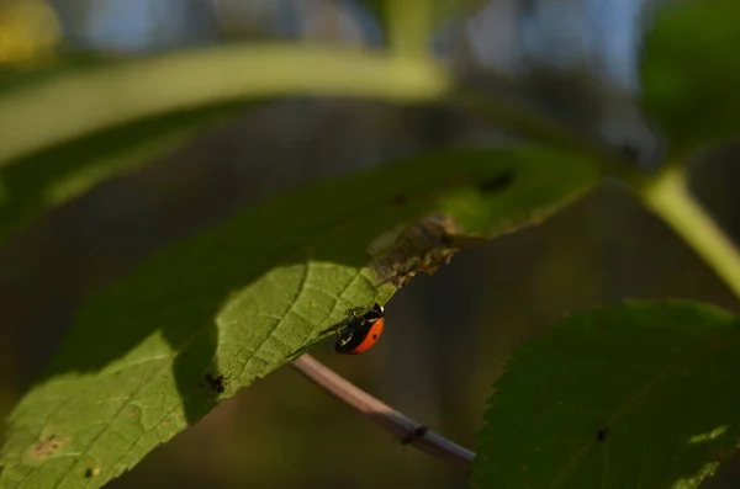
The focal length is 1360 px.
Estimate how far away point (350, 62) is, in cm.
18.9
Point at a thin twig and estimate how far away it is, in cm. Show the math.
Position in the image: (384, 414)
Edges: (295, 360), (469, 466)
Span in pixels = √((469 - 295)² + (466 - 360)²) = 204 px
Real span ≈ 2.2 cm
Depth = focal length × real span / span in pixels = 1360 × 2.2 / 204 = 14.7 cm
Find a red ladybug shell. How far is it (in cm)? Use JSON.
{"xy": [360, 333], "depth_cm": 16.2}
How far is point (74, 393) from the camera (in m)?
0.145
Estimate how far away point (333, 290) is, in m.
0.138
